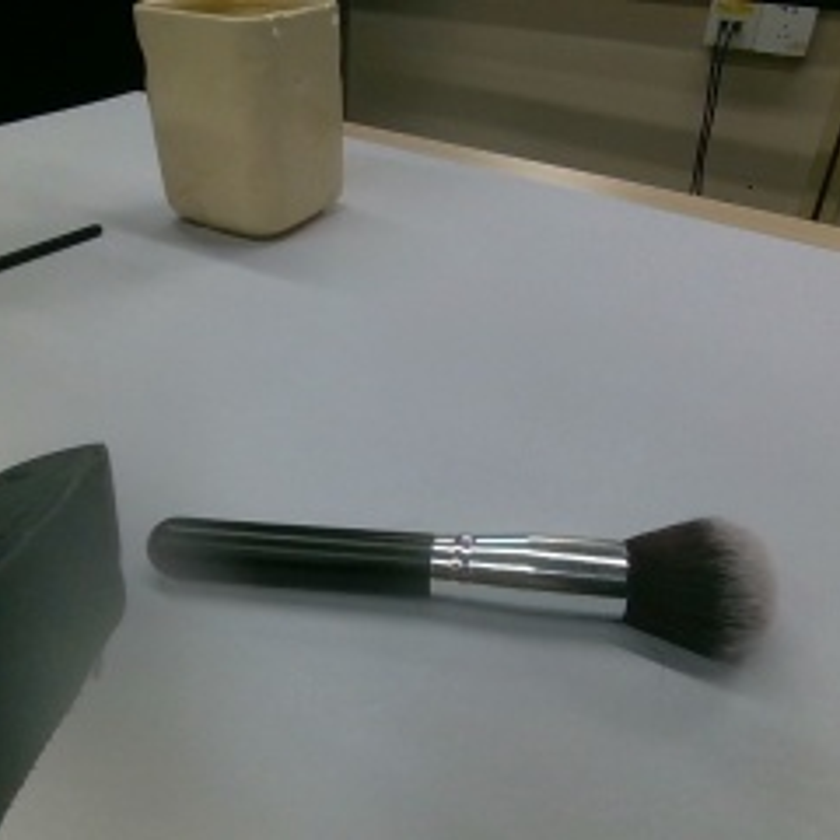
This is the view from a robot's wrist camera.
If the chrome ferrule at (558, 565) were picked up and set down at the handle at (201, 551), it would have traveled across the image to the left.
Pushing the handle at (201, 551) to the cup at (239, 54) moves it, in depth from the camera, farther
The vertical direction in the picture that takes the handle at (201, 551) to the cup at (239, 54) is up.
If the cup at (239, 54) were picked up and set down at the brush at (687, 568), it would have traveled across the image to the right.
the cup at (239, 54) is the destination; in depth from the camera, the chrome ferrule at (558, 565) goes farther
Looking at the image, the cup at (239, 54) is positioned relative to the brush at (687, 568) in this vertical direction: up.
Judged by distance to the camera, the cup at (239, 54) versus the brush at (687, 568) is farther.
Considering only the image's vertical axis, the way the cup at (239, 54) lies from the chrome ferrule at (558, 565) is up.
